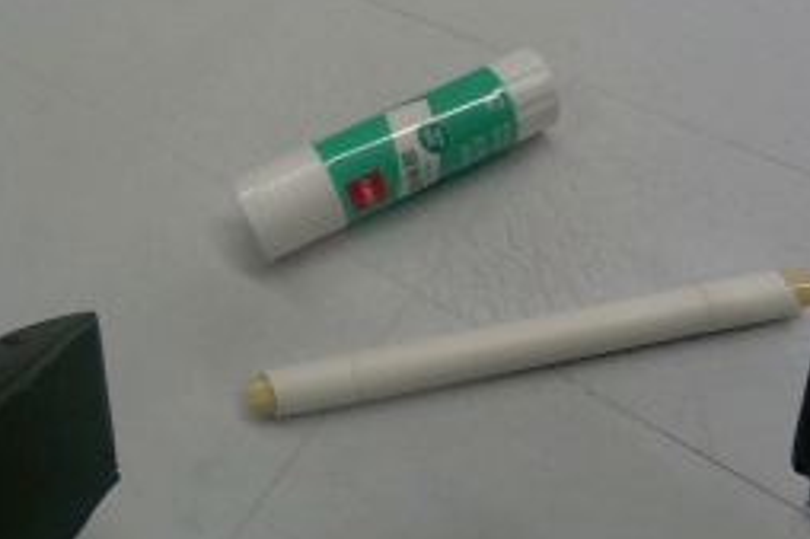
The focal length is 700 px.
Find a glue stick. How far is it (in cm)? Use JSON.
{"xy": [349, 173], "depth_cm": 19.4}
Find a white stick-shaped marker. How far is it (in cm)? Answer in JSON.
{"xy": [763, 298], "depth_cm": 17.6}
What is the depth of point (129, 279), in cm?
21.4
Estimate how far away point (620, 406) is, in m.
0.18
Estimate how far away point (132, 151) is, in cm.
23.9
